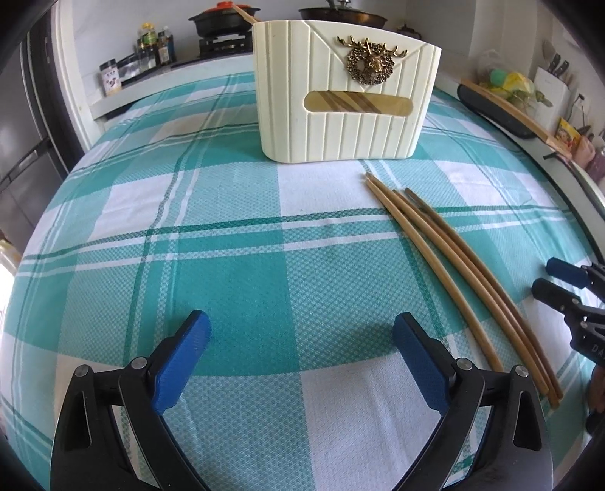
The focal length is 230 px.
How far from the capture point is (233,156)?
20.1 centimetres

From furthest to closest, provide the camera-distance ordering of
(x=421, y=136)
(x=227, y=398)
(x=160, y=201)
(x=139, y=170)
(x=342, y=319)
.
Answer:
(x=421, y=136) > (x=139, y=170) > (x=160, y=201) > (x=342, y=319) > (x=227, y=398)

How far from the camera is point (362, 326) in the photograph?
11.1cm

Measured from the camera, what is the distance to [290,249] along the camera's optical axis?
139mm

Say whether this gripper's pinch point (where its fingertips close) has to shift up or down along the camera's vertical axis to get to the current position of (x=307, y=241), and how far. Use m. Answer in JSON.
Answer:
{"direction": "up", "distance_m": 0.040}

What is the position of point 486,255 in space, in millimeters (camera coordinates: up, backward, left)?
(-4, -138, -142)

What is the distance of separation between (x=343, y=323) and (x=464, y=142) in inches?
13.17

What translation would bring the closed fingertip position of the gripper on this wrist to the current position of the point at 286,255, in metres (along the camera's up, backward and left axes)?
(0.031, -0.006, 0.008)

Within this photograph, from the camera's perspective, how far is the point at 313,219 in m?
0.154

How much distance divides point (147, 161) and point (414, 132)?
28.1 centimetres

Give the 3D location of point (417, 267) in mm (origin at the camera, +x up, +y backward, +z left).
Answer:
(-11, -132, -72)

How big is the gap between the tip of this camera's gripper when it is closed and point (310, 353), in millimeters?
31

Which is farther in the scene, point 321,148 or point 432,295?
point 321,148

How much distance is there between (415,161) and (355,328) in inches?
7.37

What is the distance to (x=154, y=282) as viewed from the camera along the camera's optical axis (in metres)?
0.122

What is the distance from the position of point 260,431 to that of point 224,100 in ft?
1.391

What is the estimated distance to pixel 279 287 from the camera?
124 mm

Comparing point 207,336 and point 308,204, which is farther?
point 308,204

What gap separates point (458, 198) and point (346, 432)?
0.203m

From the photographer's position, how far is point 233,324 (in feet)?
0.364

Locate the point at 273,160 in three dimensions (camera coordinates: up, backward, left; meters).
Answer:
(0.079, -0.194, 0.024)

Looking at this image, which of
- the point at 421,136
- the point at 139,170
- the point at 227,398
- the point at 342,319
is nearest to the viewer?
the point at 227,398

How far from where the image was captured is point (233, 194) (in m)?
0.169

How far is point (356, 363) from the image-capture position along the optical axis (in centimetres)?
10.0

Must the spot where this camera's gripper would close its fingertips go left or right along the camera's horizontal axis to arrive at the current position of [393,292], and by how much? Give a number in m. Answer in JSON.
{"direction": "right", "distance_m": 0.052}

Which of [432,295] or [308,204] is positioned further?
[308,204]

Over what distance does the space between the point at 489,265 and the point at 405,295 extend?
8.5 cm
